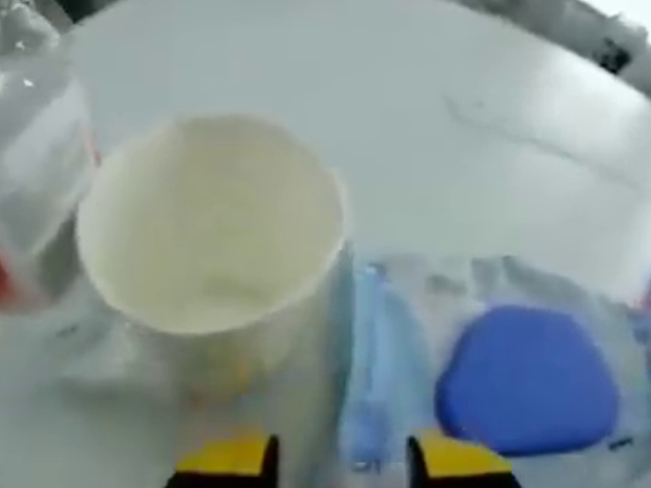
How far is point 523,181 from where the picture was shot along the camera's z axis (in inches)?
10.84

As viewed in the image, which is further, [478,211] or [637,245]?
[637,245]

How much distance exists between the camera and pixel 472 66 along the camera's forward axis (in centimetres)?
42.8

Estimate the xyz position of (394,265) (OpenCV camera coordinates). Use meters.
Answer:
(0.030, 0.010, 0.170)

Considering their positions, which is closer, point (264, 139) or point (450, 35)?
point (264, 139)

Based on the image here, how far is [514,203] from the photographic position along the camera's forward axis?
0.253 meters

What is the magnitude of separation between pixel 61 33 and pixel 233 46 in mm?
308

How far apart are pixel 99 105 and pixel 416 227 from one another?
24.8 cm

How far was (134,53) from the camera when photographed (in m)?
0.311

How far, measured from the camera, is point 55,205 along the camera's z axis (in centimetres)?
7.2

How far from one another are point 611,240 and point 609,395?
0.531 feet

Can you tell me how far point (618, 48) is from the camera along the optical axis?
1.578 meters

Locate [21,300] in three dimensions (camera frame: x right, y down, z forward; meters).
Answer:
(-0.077, 0.012, 0.075)

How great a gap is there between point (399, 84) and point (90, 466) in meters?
0.361

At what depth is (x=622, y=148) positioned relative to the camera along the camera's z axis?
406 mm

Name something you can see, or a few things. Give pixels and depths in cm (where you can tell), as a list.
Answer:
- cream paper cup (213, 242)
- white round table (505, 105): 37.0 cm

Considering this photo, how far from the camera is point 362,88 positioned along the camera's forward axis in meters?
0.316

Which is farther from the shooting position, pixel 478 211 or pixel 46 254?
pixel 478 211
